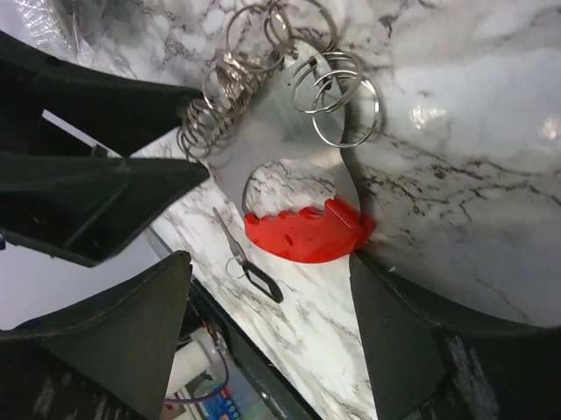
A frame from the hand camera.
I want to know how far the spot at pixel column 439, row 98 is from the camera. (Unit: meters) 0.089
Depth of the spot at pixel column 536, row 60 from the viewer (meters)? 0.069
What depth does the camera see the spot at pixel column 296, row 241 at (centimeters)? 17.3
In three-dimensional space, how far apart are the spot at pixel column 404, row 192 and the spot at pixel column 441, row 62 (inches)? 1.6
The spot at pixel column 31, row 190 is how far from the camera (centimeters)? 14.5
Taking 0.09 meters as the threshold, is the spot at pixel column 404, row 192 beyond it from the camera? Yes.
